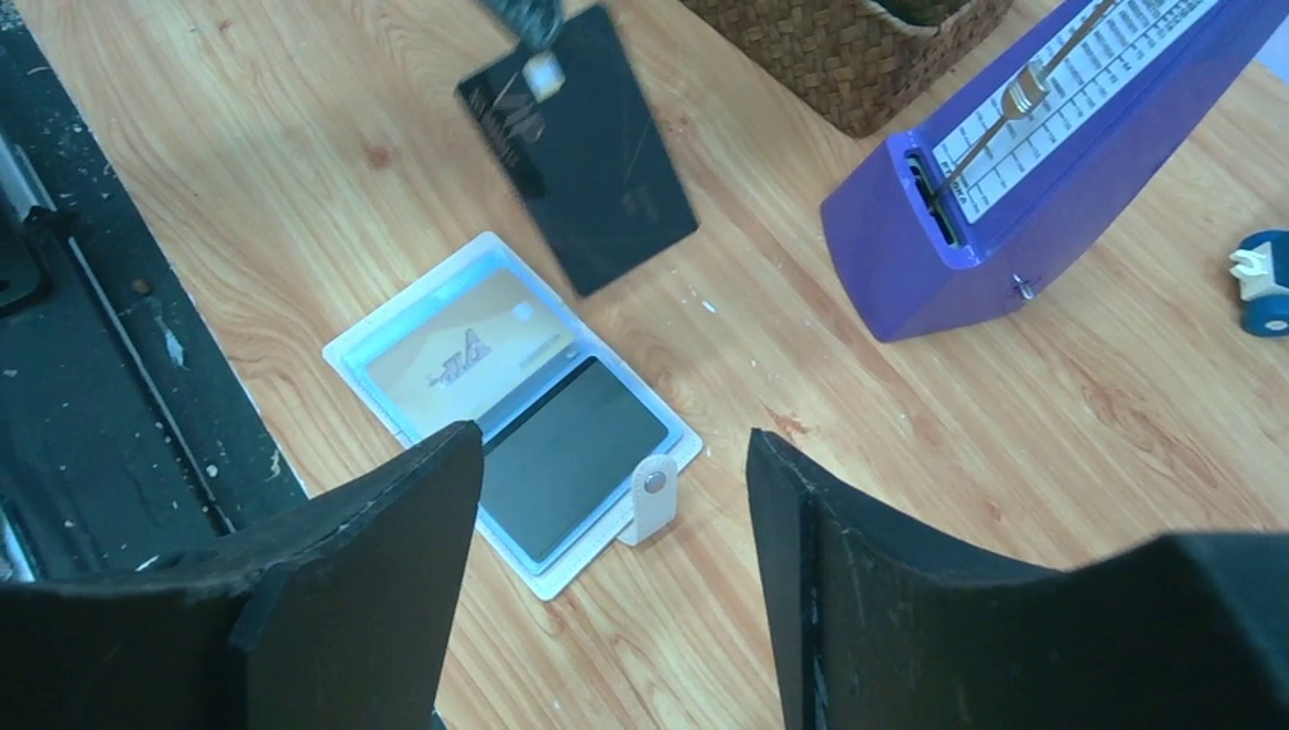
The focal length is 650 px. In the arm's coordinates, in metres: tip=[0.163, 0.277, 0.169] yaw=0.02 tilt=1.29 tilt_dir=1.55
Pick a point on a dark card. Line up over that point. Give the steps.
Dark card: pixel (575, 140)
Spot straight below the gripper: (581, 540)
Error right in the picture ≈ -0.012 m
Error up in the picture ≈ 0.106 m
Picture right, in the arm's axes = (cos(yaw), sin(yaw)) = (cos(0.02), sin(0.02)) = (1.000, 0.020)
Picture up, in the arm's axes = (-sin(yaw), cos(yaw)) = (-0.020, 1.000)
Move = error right · picture right + error up · picture up = -0.012 · (1.000, 0.020) + 0.106 · (-0.020, 1.000) = (-0.014, 0.106) m
New position = tip + move = (0.163, 0.277) + (-0.014, 0.106) = (0.149, 0.383) m
Distance to move = √((-0.014)² + 0.106²) = 0.107 m
Lined up before moving (within 0.02 m)? 0.107 ≥ 0.02, so no
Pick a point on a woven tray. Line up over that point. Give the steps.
Woven tray: pixel (856, 53)
Spot straight below the gripper: (581, 540)
Error right in the picture ≈ 0.144 m
Error up in the picture ≈ 0.263 m
Picture right, in the arm's axes = (cos(yaw), sin(yaw)) = (cos(0.02), sin(0.02)) = (1.000, 0.020)
Picture up, in the arm's axes = (-sin(yaw), cos(yaw)) = (-0.020, 1.000)
Move = error right · picture right + error up · picture up = 0.144 · (1.000, 0.020) + 0.263 · (-0.020, 1.000) = (0.139, 0.266) m
New position = tip + move = (0.163, 0.277) + (0.139, 0.266) = (0.302, 0.543) m
Distance to move = √(0.139² + 0.266²) = 0.300 m
Lined up before moving (within 0.02 m)? 0.300 ≥ 0.02, so no
